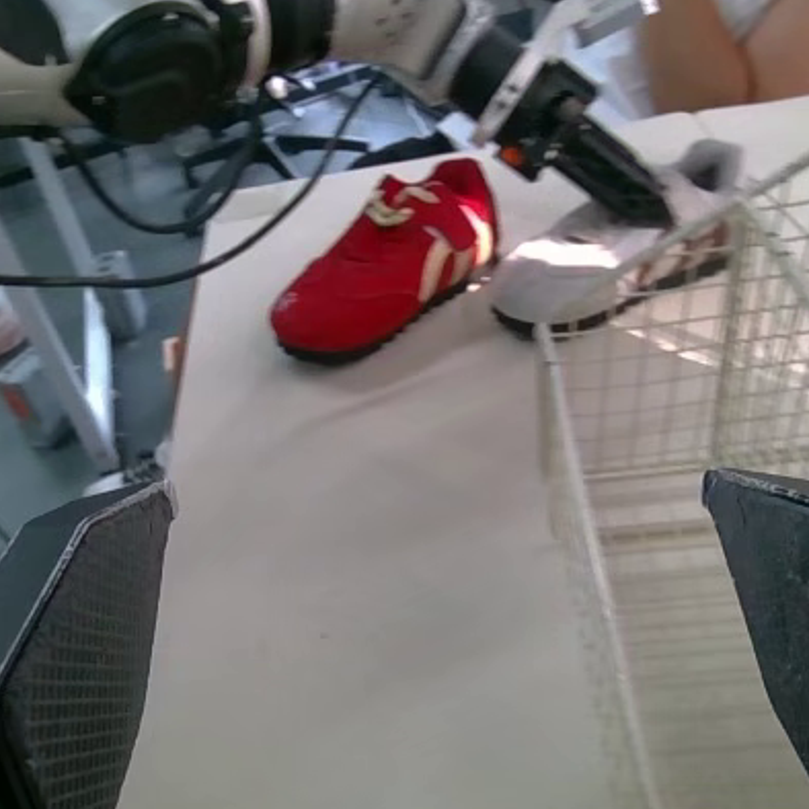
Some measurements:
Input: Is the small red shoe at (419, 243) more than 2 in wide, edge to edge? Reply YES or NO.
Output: YES
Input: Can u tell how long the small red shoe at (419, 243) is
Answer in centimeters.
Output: It comes to about 15.0 cm.
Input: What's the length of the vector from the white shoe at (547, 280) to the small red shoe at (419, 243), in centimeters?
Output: That's roughly 7.5 cm.
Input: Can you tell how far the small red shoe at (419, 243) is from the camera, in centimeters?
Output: Around 44.5 cm.
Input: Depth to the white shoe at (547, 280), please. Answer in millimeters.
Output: About 420 mm from the camera.
